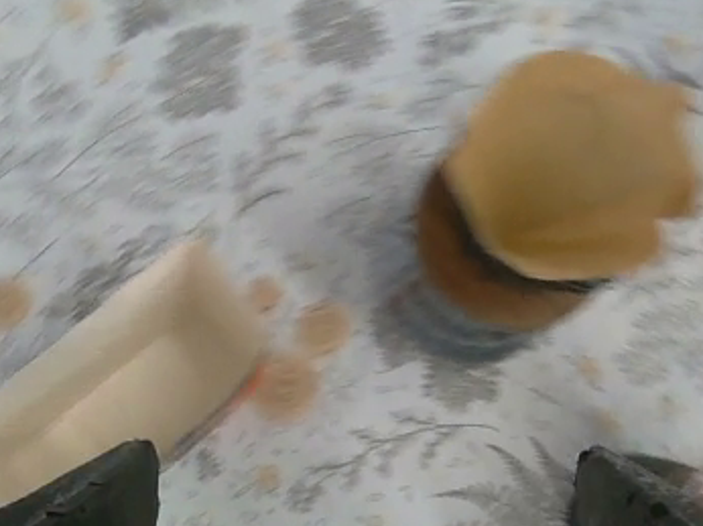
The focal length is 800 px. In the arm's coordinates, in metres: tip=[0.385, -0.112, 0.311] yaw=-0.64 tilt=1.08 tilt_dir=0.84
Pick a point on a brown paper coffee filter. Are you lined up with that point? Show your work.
Brown paper coffee filter: at (565, 173)
Going straight down, the gripper lands at: (272, 505)
Error right in the picture ≈ 0.119 m
Error up in the picture ≈ 0.146 m
Picture right, in the arm's axes = (cos(yaw), sin(yaw)) = (cos(-0.64), sin(-0.64)) = (0.802, -0.597)
Picture up, in the arm's axes = (-sin(yaw), cos(yaw)) = (0.597, 0.802)
Move = error right × picture right + error up × picture up = 0.119 × (0.802, -0.597) + 0.146 × (0.597, 0.802) = (0.183, 0.046) m
New position = tip + move = (0.385, -0.112) + (0.183, 0.046) = (0.568, -0.066) m
Distance to move = √(0.183² + 0.046²) = 0.189 m
Lined up (within 0.02 m)? 0.189 ≥ 0.02, so no
